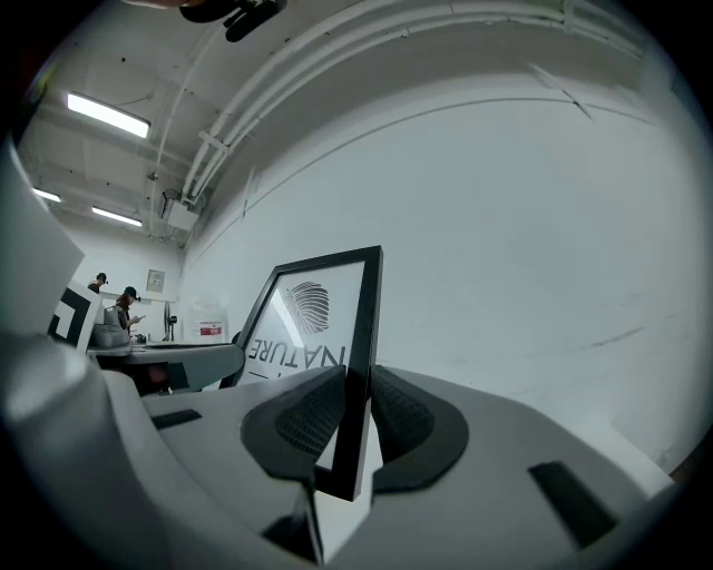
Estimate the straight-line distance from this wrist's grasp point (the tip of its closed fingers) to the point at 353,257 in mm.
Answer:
96

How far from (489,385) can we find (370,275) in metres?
0.525

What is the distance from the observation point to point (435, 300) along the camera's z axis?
493mm

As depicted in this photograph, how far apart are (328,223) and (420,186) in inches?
17.12

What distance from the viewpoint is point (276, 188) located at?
3.579ft

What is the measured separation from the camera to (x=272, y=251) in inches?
37.66

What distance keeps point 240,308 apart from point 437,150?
1.492m

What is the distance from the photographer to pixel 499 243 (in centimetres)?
41.7

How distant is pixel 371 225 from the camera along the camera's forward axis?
2.116 ft

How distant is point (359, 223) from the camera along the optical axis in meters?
0.674

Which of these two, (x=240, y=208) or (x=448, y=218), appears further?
(x=240, y=208)

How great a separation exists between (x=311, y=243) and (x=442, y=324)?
667 millimetres

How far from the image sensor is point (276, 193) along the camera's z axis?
1075mm

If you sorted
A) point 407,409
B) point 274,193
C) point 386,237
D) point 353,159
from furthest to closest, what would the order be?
point 274,193 > point 353,159 > point 386,237 > point 407,409

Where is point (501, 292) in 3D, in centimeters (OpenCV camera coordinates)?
(41.4, 2.3, 40.0)

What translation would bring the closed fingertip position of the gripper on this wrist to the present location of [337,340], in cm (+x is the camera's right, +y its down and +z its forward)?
(-1.0, -0.9, 2.3)

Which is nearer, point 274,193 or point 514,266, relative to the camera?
point 514,266

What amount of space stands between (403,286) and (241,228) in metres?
1.509

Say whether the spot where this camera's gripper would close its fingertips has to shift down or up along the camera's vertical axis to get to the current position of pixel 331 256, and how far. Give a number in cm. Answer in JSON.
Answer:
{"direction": "up", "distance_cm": 8.2}

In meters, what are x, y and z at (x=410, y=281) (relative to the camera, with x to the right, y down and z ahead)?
(0.171, -0.011, 0.540)

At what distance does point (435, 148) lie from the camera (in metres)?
0.555

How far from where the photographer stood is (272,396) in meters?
0.063

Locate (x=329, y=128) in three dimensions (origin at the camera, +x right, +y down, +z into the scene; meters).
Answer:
(-0.211, -1.126, 0.946)

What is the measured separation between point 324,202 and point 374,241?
1.267 feet

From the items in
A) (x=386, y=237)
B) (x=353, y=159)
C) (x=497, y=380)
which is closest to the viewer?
(x=497, y=380)

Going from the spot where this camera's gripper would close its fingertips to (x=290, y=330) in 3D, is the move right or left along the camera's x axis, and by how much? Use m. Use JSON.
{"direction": "left", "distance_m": 0.056}
